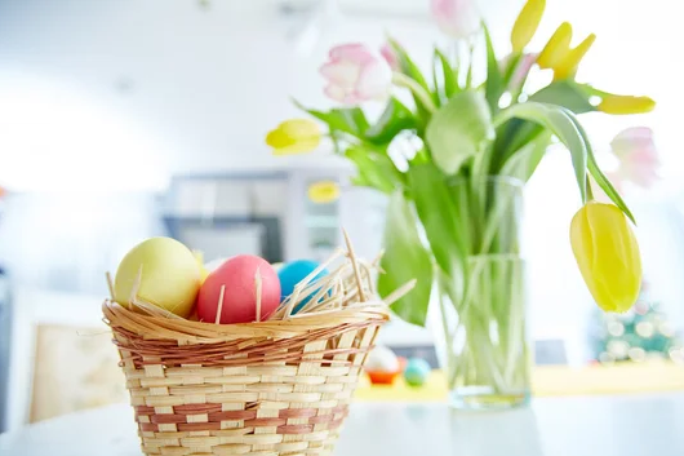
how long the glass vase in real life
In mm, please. 193
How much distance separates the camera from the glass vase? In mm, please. 518
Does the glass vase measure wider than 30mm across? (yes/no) Yes
